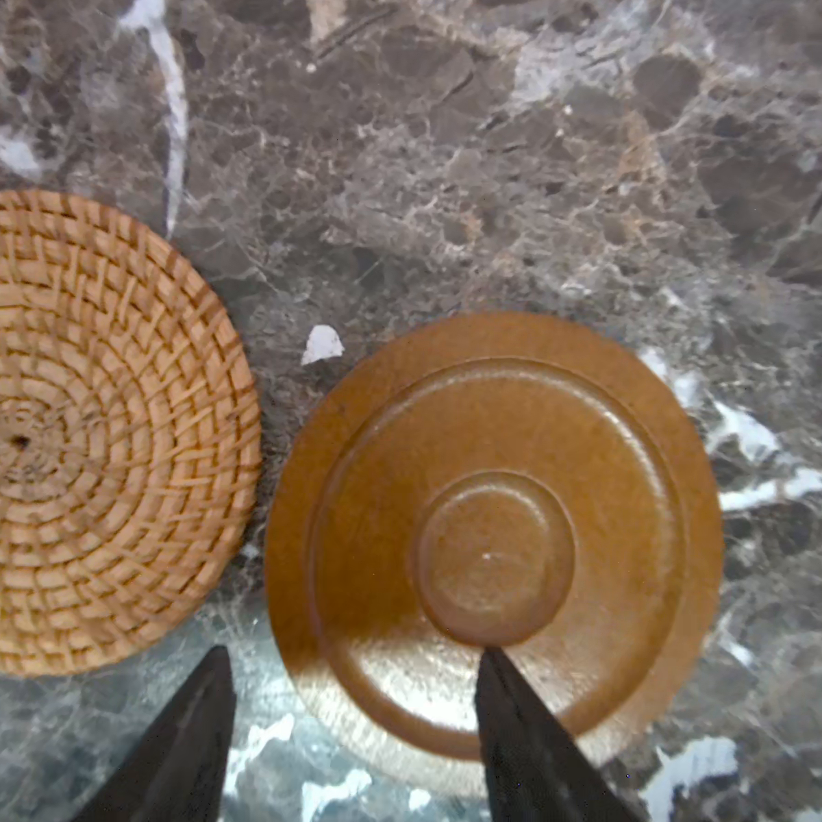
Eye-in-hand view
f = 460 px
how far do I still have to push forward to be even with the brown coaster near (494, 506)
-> 2.7 cm
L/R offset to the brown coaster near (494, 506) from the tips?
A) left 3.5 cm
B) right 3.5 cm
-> B)
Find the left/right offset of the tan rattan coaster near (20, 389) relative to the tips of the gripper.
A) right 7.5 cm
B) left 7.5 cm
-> B)
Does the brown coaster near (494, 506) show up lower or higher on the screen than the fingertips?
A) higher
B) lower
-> A)
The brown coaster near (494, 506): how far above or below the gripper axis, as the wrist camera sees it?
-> up 1.9 cm
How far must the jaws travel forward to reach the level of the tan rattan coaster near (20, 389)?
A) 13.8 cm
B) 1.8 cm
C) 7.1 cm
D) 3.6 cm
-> D)
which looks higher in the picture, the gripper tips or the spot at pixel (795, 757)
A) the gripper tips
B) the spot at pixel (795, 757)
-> A)
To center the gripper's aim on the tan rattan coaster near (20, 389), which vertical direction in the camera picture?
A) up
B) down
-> A)
